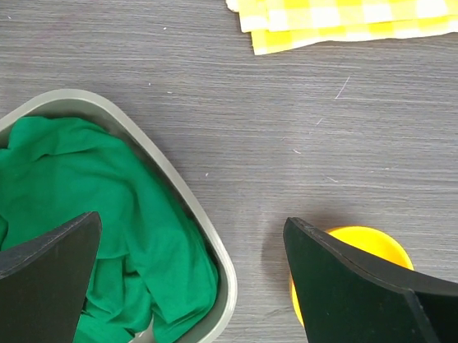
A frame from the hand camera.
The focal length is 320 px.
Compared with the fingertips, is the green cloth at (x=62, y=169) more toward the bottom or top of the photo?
top
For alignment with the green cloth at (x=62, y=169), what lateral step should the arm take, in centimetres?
12.3 cm to the left
